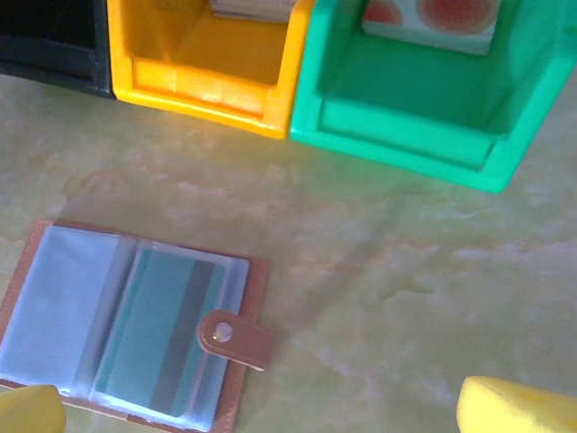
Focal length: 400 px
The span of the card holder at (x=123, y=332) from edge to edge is 0.101 metres.
